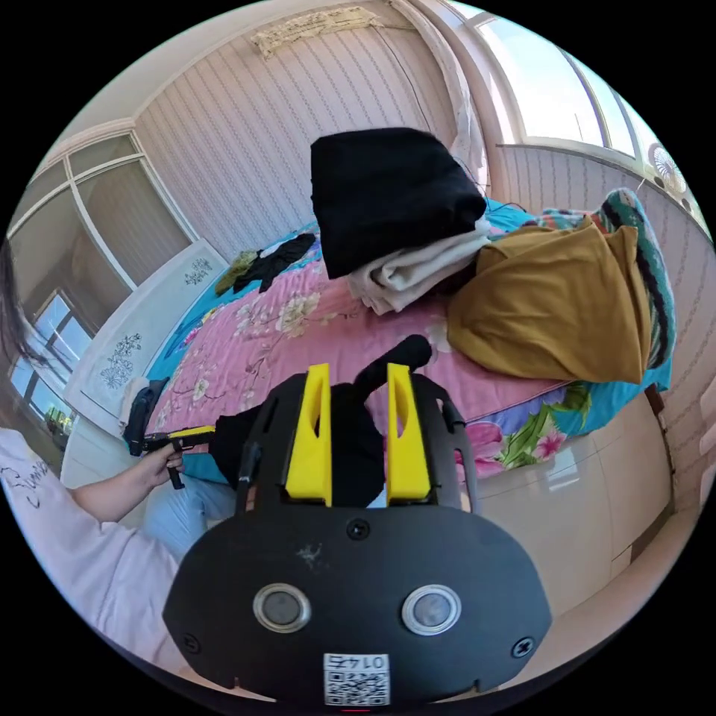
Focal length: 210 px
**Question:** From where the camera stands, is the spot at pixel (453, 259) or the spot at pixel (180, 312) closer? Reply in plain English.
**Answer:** the spot at pixel (453, 259)

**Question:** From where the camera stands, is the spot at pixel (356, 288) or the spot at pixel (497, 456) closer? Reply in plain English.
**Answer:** the spot at pixel (497, 456)

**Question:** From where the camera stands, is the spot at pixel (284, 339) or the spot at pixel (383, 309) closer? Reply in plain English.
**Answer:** the spot at pixel (383, 309)

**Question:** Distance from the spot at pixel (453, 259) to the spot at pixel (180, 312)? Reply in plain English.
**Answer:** ~200.3 cm

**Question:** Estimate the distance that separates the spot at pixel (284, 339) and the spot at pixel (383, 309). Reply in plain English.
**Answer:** Around 32.1 cm, point to point.

